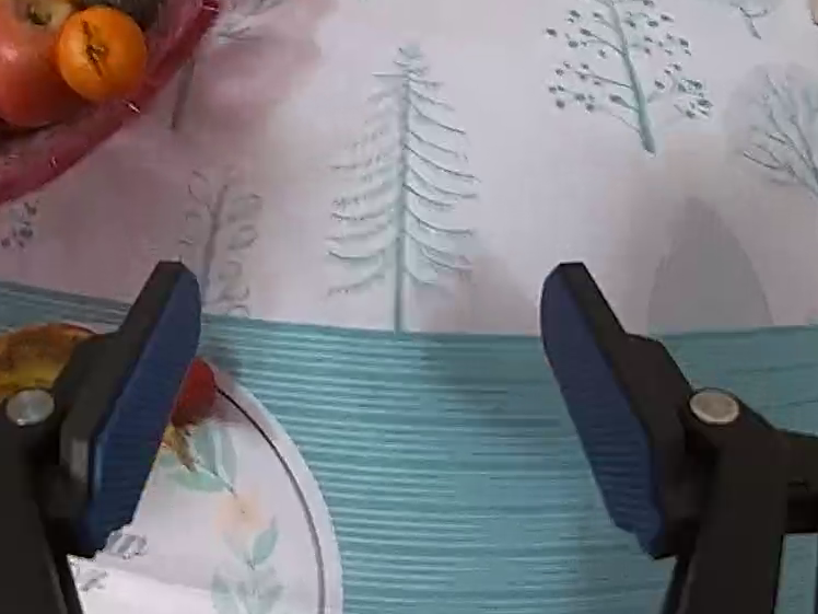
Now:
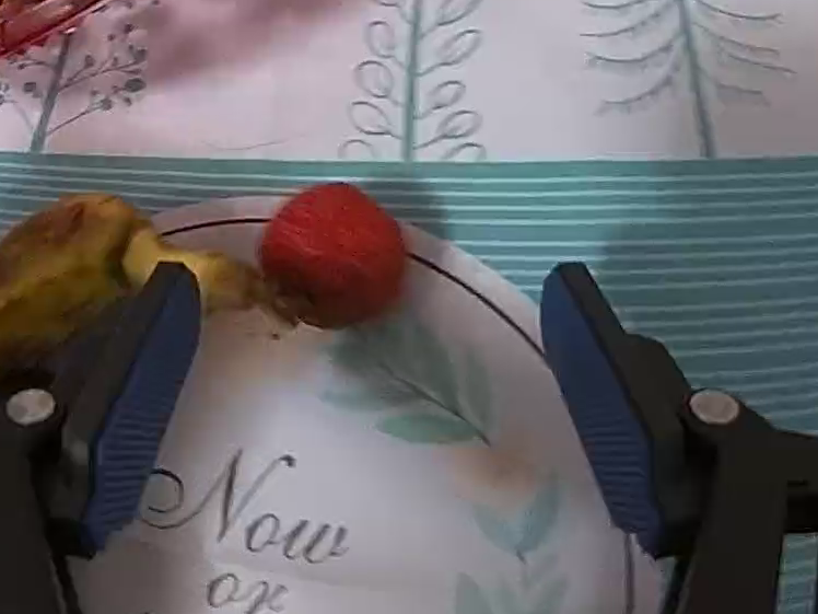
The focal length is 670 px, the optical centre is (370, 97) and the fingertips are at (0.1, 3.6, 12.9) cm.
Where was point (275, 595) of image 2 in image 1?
[100, 579]
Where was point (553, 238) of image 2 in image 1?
[288, 372]
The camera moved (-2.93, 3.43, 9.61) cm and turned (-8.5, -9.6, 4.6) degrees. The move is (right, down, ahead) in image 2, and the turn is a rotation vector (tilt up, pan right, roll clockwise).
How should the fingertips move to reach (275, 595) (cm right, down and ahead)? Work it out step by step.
Same point in image 1: (100, 579)
Lens distortion: too large to triangulate
Depth ≈ 12.8 cm
Right of the camera ≈ -2.3 cm
Down from the camera ≈ 12.0 cm
From the fingertips = (right, down, depth) - fingertips = (-2.3, 12.0, 12.8) - (0.1, 3.6, 12.9) = (-2.4, 8.4, -0.1) cm
Between the fingers? no
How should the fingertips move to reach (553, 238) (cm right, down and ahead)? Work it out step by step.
Same point in image 1: (288, 372)
Lens distortion: too large to triangulate
Depth ≈ 15.8 cm
Right of the camera ≈ 4.5 cm
Down from the camera ≈ 3.4 cm
From the fingertips = (right, down, depth) - fingertips = (4.5, 3.4, 15.8) - (0.1, 3.6, 12.9) = (4.4, -0.2, 2.9) cm
Between the fingers? no
